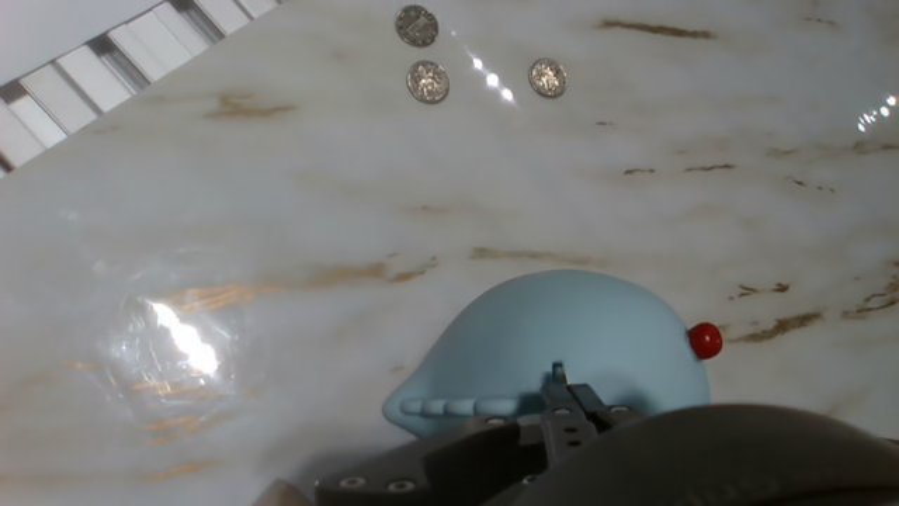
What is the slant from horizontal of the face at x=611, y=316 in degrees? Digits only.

32

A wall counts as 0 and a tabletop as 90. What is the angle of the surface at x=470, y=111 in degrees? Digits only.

90

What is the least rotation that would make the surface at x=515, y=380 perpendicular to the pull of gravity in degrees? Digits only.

54

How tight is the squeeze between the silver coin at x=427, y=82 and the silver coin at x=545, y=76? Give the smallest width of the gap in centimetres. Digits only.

5.2

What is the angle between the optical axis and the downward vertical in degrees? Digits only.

21

